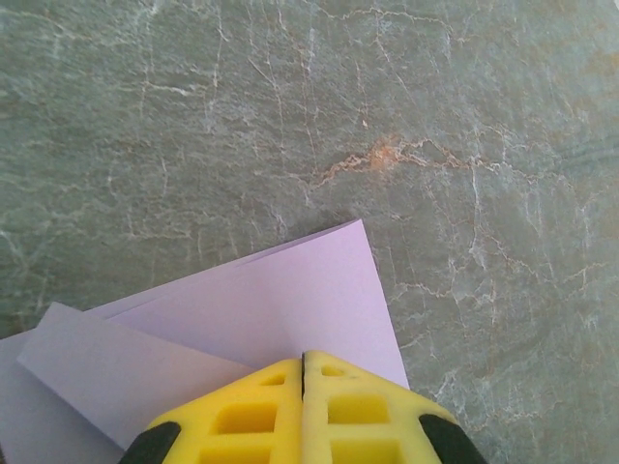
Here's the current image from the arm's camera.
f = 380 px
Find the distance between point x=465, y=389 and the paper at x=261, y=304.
9.9 centimeters
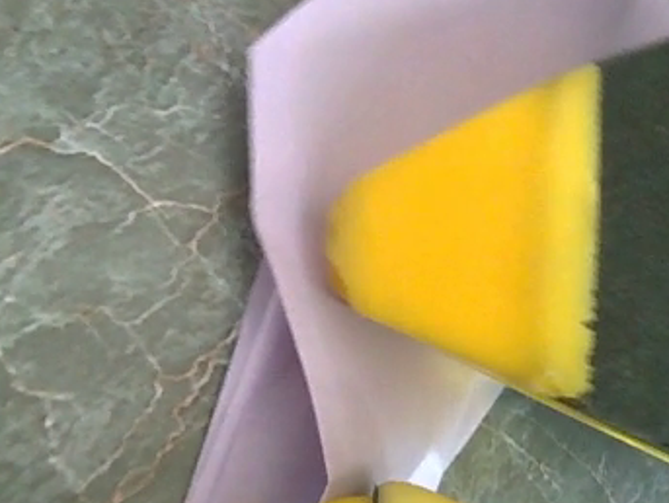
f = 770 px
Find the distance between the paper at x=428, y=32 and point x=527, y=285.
6.0 centimeters
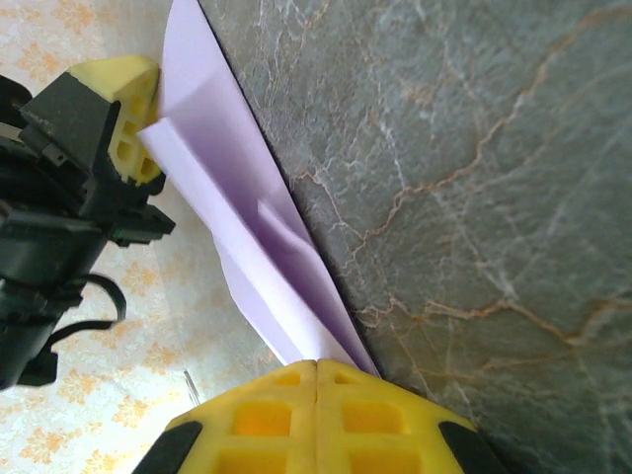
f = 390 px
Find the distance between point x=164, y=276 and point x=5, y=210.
38.4 centimeters
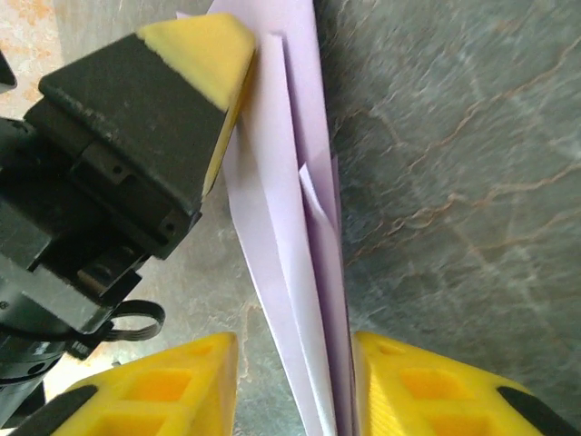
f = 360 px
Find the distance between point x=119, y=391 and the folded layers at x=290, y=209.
7.3 centimeters
